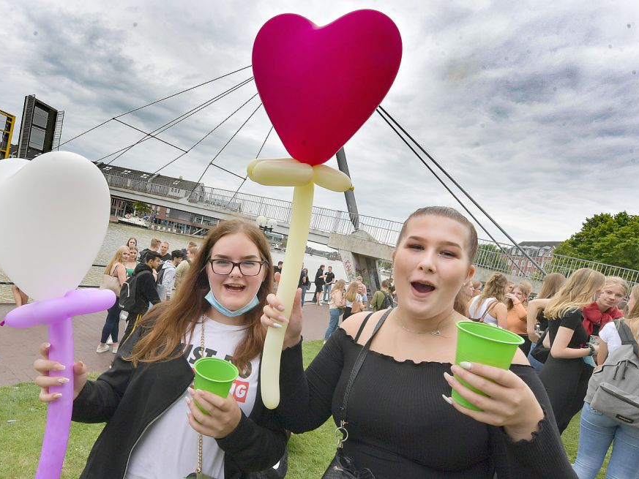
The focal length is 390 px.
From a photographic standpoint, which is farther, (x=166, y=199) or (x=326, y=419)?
(x=166, y=199)

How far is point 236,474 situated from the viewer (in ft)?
4.89

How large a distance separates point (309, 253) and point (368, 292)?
2296 cm

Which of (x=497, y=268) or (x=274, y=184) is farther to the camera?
(x=497, y=268)

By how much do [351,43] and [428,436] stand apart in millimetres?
1134

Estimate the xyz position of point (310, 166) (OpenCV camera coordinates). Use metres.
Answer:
(-0.03, -0.23, 1.21)

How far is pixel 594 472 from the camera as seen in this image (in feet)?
9.49

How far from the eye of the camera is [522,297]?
5699 millimetres

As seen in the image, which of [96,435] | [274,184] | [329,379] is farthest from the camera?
[96,435]

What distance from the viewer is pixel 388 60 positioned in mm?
1099

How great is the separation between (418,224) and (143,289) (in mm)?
4762

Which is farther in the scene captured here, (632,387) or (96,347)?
(96,347)

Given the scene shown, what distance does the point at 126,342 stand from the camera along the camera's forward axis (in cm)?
169

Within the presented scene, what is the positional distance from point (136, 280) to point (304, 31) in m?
4.84

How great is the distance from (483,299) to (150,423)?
4.37m

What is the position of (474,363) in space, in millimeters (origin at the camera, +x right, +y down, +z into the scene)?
(329, 262, 821)

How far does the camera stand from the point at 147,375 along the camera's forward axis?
1555 mm

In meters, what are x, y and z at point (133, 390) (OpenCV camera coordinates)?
(-0.73, 0.59, 1.55)

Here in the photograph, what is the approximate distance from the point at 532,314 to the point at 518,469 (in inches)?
150

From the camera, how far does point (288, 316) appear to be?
4.01 feet

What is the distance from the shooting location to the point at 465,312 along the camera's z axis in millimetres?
1753

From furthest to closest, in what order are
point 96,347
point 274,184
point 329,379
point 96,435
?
point 96,347 > point 96,435 > point 329,379 > point 274,184

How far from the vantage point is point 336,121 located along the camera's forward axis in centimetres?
115
